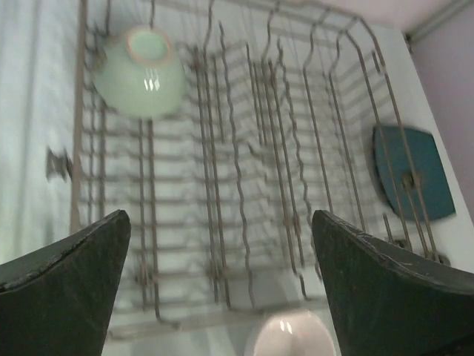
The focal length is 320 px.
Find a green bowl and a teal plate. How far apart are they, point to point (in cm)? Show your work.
Green bowl: at (138, 77), depth ≈ 35.7 cm
Teal plate: at (431, 179), depth ≈ 59.5 cm
Gap in the image plane ≈ 50.1 cm
Depth gap = 59.5 − 35.7 = 23.8 cm
Straight-line distance = √(gap in the image plane² + depth gap²) = √(50.1² + 23.8²) = 55.5 cm
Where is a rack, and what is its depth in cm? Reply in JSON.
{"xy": [221, 173], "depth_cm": 43.2}
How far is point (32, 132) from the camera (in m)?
0.350
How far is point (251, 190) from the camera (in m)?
0.443
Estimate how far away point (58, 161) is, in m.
0.291
